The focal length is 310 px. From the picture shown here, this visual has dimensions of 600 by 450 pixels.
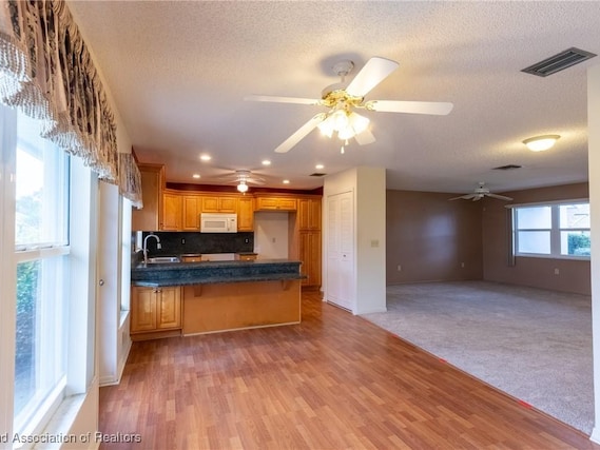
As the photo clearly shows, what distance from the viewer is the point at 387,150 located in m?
4.16

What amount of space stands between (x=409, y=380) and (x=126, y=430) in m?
2.27

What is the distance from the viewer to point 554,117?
3004 mm

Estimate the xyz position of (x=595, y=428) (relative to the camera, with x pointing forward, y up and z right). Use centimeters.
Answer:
(207, -130, 188)

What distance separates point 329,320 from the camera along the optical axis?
4712 mm

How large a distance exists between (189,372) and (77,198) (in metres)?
1.93

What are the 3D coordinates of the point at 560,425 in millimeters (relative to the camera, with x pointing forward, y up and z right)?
(2210, -1372, 1778)

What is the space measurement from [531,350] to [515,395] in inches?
50.9

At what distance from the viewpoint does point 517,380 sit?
2.83 metres

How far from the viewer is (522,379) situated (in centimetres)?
285

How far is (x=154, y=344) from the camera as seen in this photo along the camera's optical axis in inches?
144

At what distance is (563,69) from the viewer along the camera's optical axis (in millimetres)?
2106

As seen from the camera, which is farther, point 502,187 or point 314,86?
point 502,187

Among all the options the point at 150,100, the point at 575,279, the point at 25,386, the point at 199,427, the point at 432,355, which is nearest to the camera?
the point at 25,386

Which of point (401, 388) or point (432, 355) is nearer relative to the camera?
point (401, 388)

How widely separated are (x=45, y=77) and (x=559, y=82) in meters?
3.03

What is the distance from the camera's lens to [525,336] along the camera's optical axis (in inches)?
159

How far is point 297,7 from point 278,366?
2.91m

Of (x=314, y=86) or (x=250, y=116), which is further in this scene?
(x=250, y=116)

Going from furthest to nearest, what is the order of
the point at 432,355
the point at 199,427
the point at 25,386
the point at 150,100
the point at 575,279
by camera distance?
the point at 575,279
the point at 432,355
the point at 150,100
the point at 199,427
the point at 25,386

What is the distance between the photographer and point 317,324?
4.54 meters

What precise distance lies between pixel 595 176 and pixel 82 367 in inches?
133

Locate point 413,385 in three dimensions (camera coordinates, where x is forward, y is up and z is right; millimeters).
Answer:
(2734, -1386, 978)
